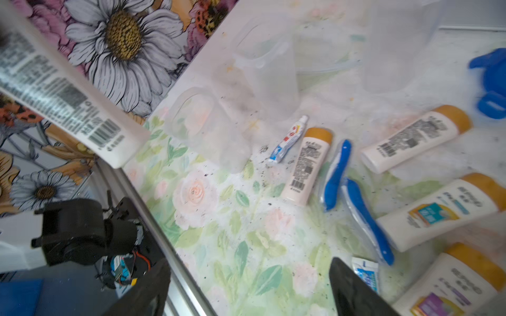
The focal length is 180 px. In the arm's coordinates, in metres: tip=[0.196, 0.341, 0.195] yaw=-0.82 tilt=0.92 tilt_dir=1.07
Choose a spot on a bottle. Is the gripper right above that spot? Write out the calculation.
Bottle: at (452, 212)
Spot straight below the gripper: (299, 252)
Error right in the picture ≈ 0.170 m
Error up in the picture ≈ 0.042 m
Picture right, in the arm's axes = (cos(yaw), sin(yaw)) = (cos(-0.82), sin(-0.82)) = (0.682, -0.731)
Picture up, in the arm's axes = (-sin(yaw), cos(yaw)) = (0.731, 0.682)
Move = error right · picture right + error up · picture up = 0.170 · (0.682, -0.731) + 0.042 · (0.731, 0.682) = (0.147, -0.096) m
New position = tip + move = (0.196, 0.341) + (0.147, -0.096) = (0.343, 0.245) m
Length of the move = √(0.147² + (-0.096)²) = 0.176 m
Lined up (within 0.02 m)? 0.176 ≥ 0.02, so no
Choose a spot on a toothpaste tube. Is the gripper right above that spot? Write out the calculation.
Toothpaste tube: at (297, 128)
Spot straight below the gripper: (299, 252)
Error right in the picture ≈ 0.019 m
Error up in the picture ≈ 0.182 m
Picture right, in the arm's axes = (cos(yaw), sin(yaw)) = (cos(-0.82), sin(-0.82)) = (0.682, -0.731)
Picture up, in the arm's axes = (-sin(yaw), cos(yaw)) = (0.731, 0.682)
Move = error right · picture right + error up · picture up = 0.019 · (0.682, -0.731) + 0.182 · (0.731, 0.682) = (0.146, 0.110) m
New position = tip + move = (0.196, 0.341) + (0.146, 0.110) = (0.342, 0.451) m
Length of the move = √(0.146² + 0.110²) = 0.183 m
Lined up (within 0.02 m)? 0.183 ≥ 0.02, so no
